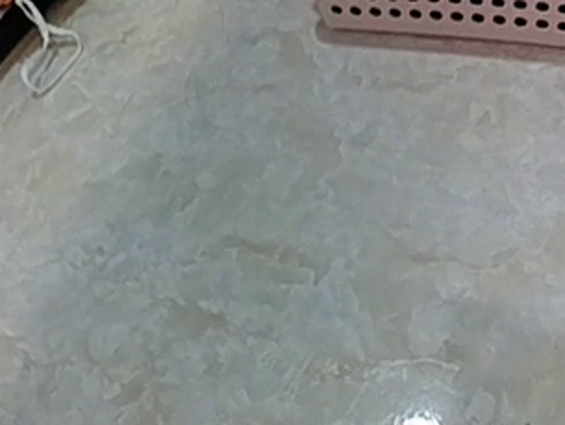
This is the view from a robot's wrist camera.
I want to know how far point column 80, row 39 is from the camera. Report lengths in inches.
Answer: 22.1 inches
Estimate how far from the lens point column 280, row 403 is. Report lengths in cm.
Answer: 32.4 centimeters
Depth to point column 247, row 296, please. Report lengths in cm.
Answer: 36.5 centimeters
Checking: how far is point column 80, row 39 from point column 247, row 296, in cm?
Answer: 33.4 centimeters
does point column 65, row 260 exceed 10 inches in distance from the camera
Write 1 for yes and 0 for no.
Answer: 1
